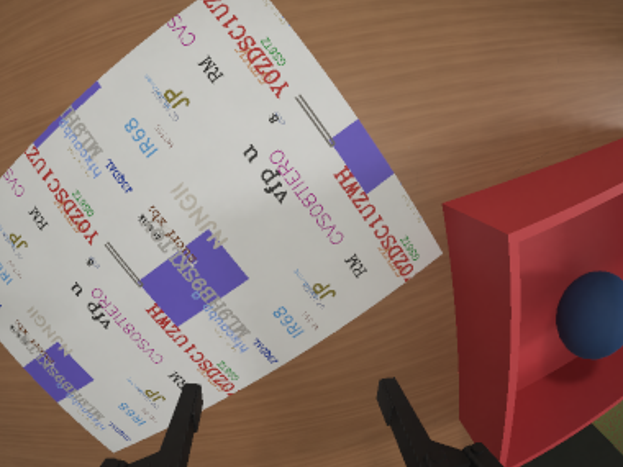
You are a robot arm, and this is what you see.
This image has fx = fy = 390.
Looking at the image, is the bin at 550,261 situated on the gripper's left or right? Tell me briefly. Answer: Should be right.
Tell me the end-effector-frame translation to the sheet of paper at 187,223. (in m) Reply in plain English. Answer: 0.054 m to the left, 0.049 m up and 0.087 m forward from the fingertips.
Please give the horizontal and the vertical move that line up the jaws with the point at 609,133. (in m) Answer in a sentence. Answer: 0.258 m to the right and 0.112 m up should do it.
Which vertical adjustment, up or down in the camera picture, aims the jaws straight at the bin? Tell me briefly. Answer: Head up to aim at the bin.
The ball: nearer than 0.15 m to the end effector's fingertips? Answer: nope
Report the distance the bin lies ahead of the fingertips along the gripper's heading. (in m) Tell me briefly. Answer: 0.090 m forward.
